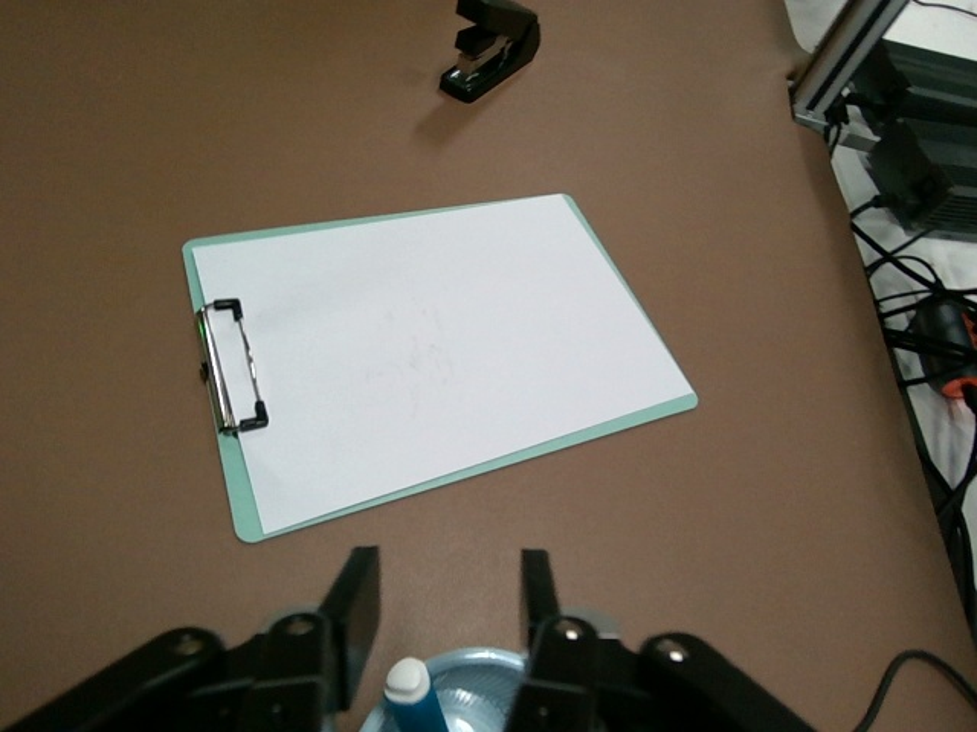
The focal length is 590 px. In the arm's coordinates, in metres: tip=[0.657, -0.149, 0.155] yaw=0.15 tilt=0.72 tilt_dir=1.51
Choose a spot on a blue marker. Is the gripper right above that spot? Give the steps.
Blue marker: at (412, 700)
Where the gripper would land: (414, 659)
Error right in the image ≈ -0.007 m
Error up in the image ≈ -0.026 m
Image right, in the arm's axes = (cos(yaw), sin(yaw)) = (cos(0.15), sin(0.15)) = (0.989, 0.149)
Image up, in the arm's axes = (-sin(yaw), cos(yaw)) = (-0.149, 0.989)
Move = error right · image right + error up · image up = -0.007 · (0.989, 0.149) + (-0.026) · (-0.149, 0.989) = (-0.003, -0.027) m
Target = tip + move = (0.657, -0.149) + (-0.003, -0.027) = (0.654, -0.176) m
Distance to move = √((-0.003)² + (-0.027)²) = 0.027 m
Lined up (within 0.02 m)? 0.027 ≥ 0.02, so no
